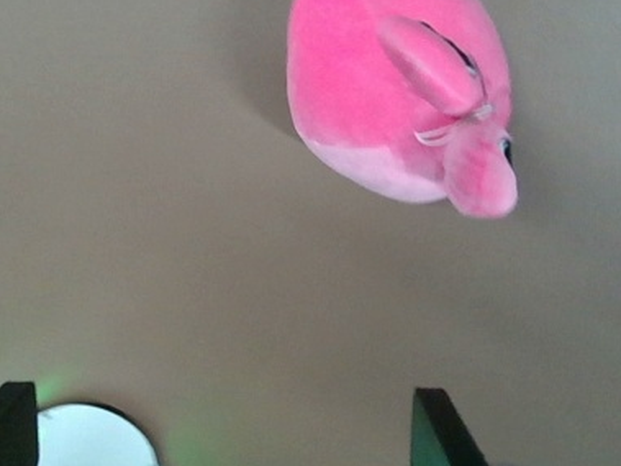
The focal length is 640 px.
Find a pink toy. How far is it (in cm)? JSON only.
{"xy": [397, 64], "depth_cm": 34.1}
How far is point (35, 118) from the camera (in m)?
0.533
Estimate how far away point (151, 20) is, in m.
0.491
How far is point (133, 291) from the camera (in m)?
0.587
